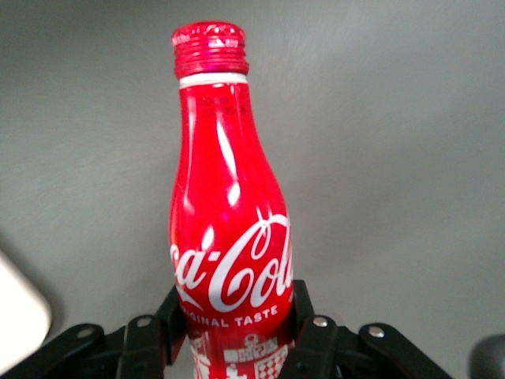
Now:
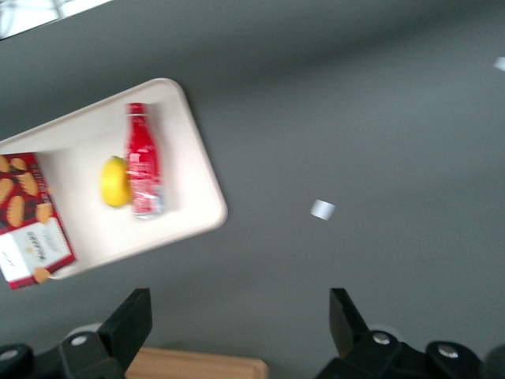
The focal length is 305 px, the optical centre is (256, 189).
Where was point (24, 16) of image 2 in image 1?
out of view
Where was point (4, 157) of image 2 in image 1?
out of view
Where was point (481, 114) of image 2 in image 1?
[446, 25]
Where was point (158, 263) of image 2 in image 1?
out of view
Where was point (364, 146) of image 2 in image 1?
[264, 128]
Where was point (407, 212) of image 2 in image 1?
[366, 222]
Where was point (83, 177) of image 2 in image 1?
out of view
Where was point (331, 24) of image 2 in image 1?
out of view
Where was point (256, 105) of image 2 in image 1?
[40, 99]
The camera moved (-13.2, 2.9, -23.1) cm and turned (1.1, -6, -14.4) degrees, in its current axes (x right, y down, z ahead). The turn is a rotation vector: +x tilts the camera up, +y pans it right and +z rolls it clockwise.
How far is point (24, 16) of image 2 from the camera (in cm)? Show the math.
Same point in image 1: out of view, so can't triangulate
Estimated depth ≈ 49.8 cm
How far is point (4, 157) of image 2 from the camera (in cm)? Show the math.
Same point in image 1: out of view, so can't triangulate
Estimated depth ≈ 48.0 cm
